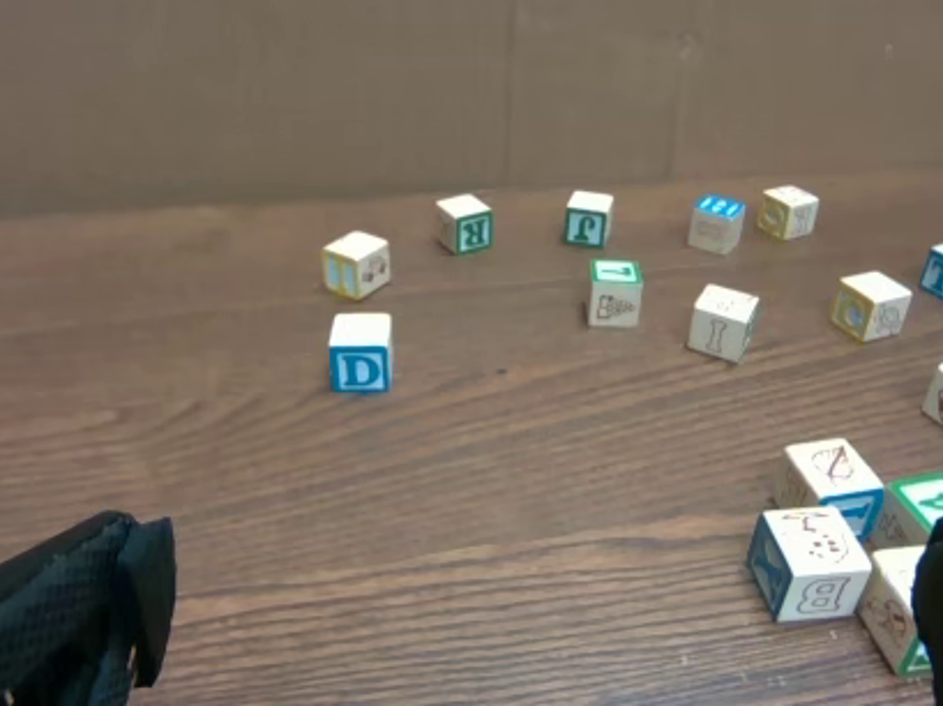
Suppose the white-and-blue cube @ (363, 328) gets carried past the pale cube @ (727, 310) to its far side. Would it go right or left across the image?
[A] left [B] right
[B]
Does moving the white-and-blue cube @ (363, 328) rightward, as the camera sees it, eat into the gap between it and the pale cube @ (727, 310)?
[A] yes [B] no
[A]
